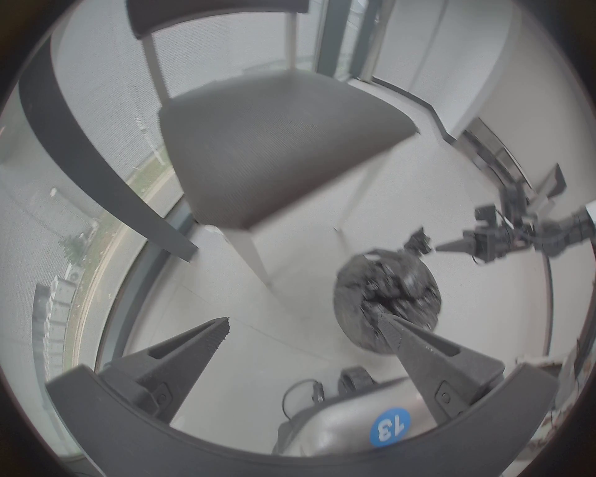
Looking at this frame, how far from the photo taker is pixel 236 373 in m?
0.383

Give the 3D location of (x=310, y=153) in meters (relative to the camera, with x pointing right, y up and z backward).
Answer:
(0.012, 0.078, -0.137)

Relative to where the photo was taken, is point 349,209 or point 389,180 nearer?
point 349,209

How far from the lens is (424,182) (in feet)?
2.613

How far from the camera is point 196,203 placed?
11.4cm

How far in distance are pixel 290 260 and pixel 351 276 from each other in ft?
0.919

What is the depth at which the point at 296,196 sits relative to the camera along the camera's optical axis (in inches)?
5.26

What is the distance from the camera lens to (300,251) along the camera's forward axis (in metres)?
0.563

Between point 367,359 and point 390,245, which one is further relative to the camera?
point 390,245

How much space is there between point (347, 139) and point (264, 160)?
0.096 m

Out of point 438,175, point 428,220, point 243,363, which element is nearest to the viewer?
point 243,363

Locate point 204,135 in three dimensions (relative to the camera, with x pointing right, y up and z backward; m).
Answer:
(-0.100, 0.111, -0.140)

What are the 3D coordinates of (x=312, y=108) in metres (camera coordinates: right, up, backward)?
(0.019, 0.175, -0.178)

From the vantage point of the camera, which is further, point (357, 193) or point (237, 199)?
point (357, 193)

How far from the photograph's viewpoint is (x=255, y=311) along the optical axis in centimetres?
47.0

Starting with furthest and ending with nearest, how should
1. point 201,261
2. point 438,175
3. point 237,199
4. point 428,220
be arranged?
point 438,175
point 428,220
point 201,261
point 237,199

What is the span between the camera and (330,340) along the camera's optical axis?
17.75 inches

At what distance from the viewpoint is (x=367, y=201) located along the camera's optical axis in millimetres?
682

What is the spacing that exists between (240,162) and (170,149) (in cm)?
10.7

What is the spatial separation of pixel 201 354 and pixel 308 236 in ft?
1.766

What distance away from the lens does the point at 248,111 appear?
0.541 ft

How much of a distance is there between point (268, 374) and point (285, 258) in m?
0.378

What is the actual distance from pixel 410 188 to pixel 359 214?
1.355 ft
